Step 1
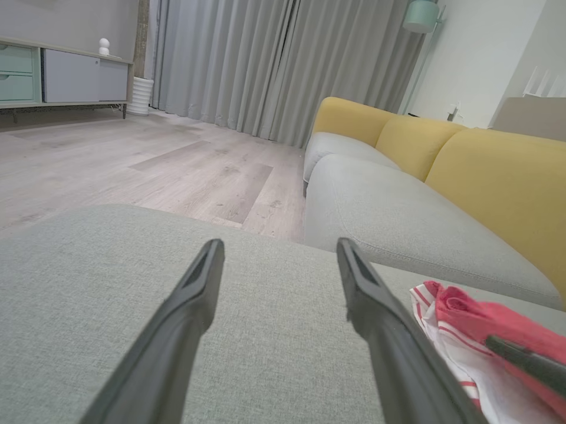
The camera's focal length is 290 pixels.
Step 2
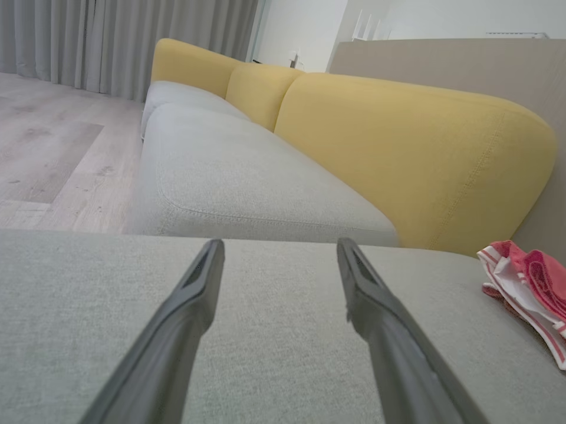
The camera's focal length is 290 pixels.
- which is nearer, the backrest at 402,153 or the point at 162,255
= point at 162,255
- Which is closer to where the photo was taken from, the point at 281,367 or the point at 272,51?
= point at 281,367
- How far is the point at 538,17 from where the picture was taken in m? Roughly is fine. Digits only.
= 1.0
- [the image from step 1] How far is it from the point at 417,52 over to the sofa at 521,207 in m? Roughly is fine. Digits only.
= 3.1
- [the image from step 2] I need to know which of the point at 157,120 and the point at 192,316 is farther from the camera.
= point at 157,120
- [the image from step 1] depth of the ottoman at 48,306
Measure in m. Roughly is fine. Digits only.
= 0.2
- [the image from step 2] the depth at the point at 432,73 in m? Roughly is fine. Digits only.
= 1.1
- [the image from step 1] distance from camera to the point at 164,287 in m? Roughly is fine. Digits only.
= 0.3
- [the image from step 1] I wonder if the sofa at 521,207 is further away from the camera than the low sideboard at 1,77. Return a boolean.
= False
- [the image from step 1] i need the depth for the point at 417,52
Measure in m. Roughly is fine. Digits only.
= 3.3
